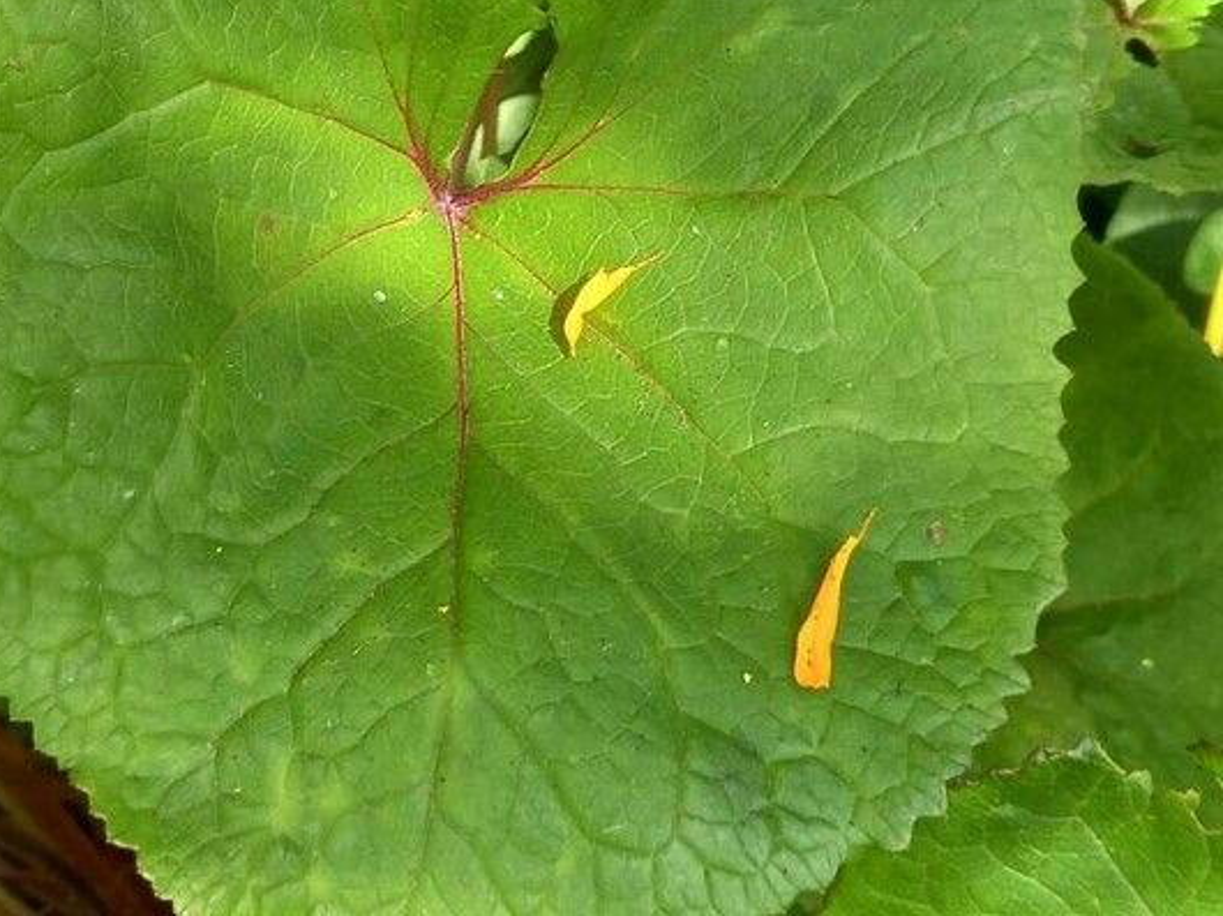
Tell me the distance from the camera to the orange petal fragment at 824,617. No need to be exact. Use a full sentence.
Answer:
The orange petal fragment at 824,617 is at a depth of 58 centimetres.
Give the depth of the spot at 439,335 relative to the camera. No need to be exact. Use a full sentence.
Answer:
The photo places the spot at 439,335 at a depth of 61 centimetres.
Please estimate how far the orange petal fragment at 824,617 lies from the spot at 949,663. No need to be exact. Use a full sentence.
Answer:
Going straight from the orange petal fragment at 824,617 to the spot at 949,663 covers 3 centimetres.
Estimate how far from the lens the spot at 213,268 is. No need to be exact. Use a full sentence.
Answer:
Measured from the camera, the spot at 213,268 is 59 centimetres away.
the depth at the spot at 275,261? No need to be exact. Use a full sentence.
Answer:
The spot at 275,261 lies at roughly 60 centimetres from the camera.
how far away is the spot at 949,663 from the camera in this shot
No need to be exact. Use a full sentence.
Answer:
The distance from the camera to the spot at 949,663 is 58 centimetres.
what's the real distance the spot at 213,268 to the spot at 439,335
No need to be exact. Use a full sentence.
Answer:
The direct distance between the spot at 213,268 and the spot at 439,335 works out to 5 centimetres.
